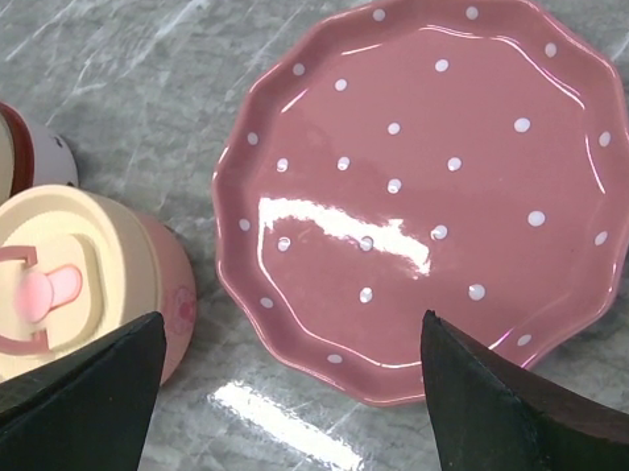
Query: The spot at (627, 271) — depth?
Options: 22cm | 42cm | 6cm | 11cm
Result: 22cm
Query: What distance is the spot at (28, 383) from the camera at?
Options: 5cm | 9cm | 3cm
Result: 9cm
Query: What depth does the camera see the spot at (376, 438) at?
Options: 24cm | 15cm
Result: 24cm
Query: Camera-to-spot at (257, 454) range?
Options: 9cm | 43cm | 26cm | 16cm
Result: 26cm
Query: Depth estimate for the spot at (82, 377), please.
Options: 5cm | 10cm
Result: 10cm
